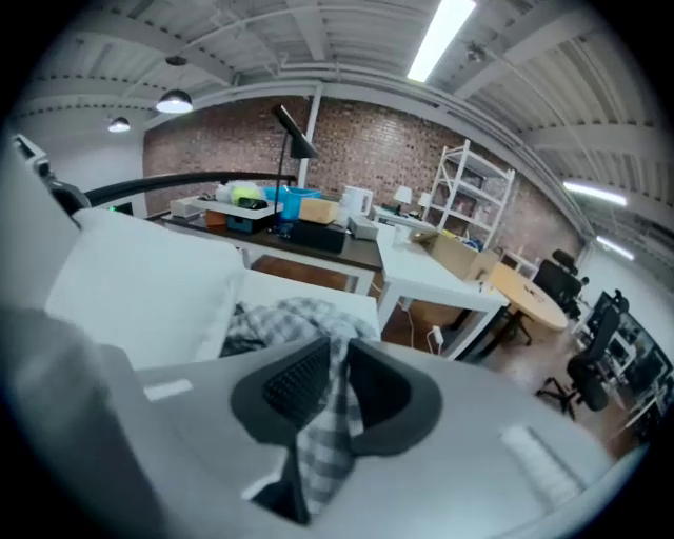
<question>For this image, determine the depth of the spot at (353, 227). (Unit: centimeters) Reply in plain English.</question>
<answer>The spot at (353, 227) is at a depth of 80.6 centimeters.</answer>
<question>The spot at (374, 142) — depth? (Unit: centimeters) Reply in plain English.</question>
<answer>From where the picture was taken, the spot at (374, 142) is about 212.6 centimeters away.</answer>
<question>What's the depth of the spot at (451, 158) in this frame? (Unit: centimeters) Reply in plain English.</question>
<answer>The camera sees the spot at (451, 158) at a depth of 193.3 centimeters.</answer>
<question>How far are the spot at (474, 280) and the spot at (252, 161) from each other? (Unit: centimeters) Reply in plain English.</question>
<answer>distance from the spot at (474, 280) to the spot at (252, 161) is roughly 349.2 centimeters</answer>
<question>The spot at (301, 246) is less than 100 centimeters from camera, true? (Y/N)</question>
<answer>Y.</answer>
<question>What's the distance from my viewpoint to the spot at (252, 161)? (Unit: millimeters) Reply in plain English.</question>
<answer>The camera is separated from the spot at (252, 161) by 2438 millimeters.</answer>
